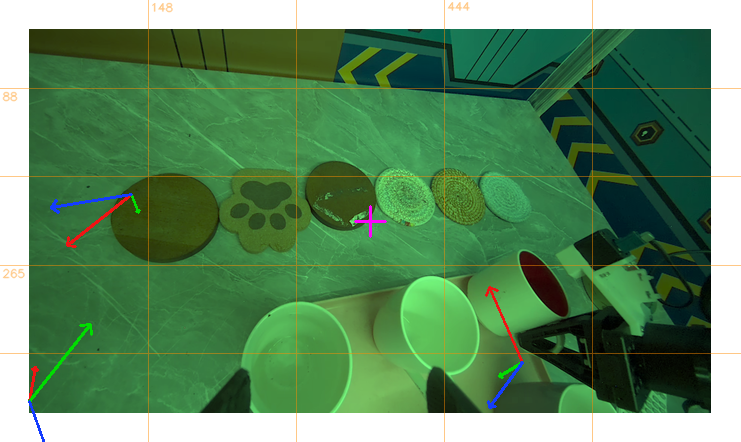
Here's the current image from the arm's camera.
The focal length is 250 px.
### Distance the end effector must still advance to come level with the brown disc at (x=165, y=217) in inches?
The brown disc at (x=165, y=217): 8.7 in.

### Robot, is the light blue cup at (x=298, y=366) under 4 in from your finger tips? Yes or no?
no

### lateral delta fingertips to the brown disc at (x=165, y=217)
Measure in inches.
It comes to 8.0 in left.

